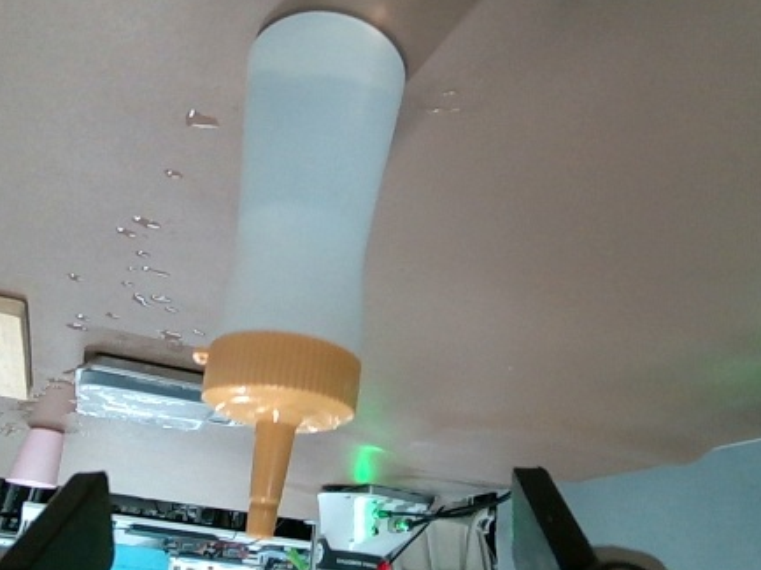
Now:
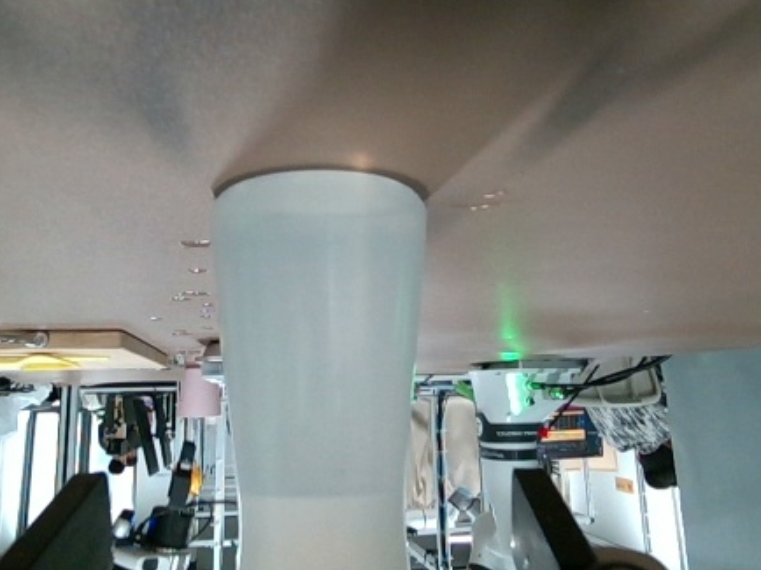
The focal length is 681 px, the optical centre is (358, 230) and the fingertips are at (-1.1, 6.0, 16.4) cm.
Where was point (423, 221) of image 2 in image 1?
[398, 107]
